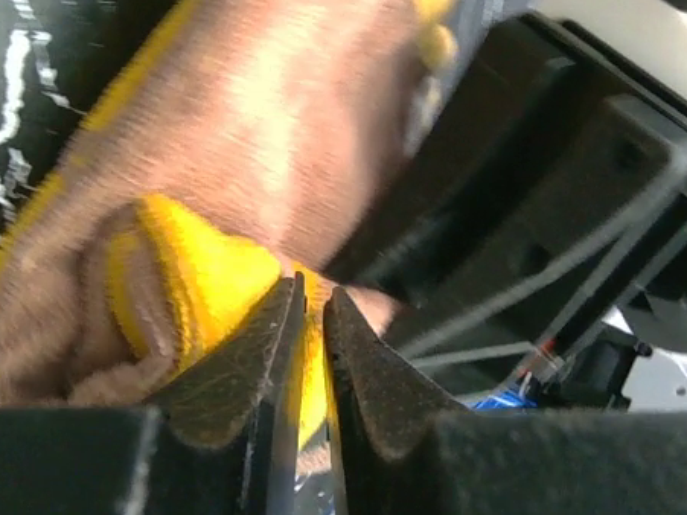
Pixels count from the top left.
How far is it from the fingertips to the towel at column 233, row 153? No need to be exact. Tell me briefly.
About 0.04 m straight-line.
